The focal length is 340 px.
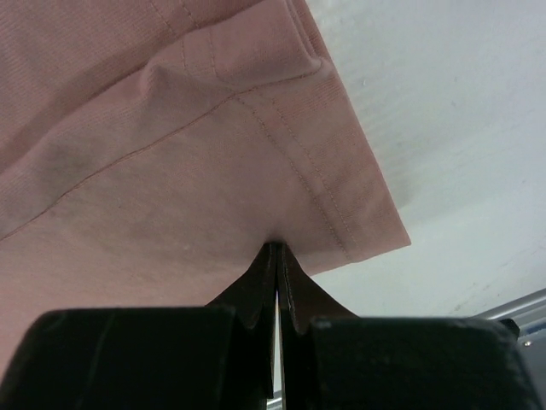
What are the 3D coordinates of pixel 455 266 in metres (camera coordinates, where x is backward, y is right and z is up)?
(-0.200, 0.105, -0.033)

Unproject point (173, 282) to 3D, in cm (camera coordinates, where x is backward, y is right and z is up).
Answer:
(-16.2, -5.1, -3.5)

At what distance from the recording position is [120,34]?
0.290ft

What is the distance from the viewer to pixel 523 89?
4.70 inches

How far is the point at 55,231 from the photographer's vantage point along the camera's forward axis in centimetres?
13.4

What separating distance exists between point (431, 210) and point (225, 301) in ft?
0.38

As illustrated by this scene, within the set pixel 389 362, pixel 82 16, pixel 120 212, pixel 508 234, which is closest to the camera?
pixel 389 362

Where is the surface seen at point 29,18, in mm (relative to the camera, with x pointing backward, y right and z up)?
(-83, -63, 48)

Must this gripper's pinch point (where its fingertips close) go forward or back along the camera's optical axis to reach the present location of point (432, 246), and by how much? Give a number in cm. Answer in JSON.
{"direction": "forward", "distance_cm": 3.0}

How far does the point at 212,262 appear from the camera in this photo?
15.4 centimetres

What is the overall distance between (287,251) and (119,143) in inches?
2.76

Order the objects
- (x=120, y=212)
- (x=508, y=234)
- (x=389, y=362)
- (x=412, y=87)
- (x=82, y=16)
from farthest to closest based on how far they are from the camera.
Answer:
(x=508, y=234) > (x=120, y=212) > (x=412, y=87) > (x=82, y=16) > (x=389, y=362)

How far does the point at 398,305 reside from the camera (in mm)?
221

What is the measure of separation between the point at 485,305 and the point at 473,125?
18.4cm

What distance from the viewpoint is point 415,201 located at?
150mm

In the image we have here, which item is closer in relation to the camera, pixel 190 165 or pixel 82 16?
pixel 82 16

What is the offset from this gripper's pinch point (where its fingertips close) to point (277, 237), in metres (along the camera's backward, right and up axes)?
(0.003, 0.000, 0.006)

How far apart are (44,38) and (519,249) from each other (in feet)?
0.81

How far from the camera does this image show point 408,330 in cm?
3.3

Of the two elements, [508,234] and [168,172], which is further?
[508,234]

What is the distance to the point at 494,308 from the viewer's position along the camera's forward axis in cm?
26.0

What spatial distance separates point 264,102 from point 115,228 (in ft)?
0.26

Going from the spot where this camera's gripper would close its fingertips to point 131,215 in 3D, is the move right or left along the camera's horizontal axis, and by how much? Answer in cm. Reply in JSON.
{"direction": "left", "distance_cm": 5.7}

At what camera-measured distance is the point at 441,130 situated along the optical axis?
125mm

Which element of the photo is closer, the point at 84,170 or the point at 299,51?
the point at 299,51

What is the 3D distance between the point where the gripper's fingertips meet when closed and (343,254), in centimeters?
3.2
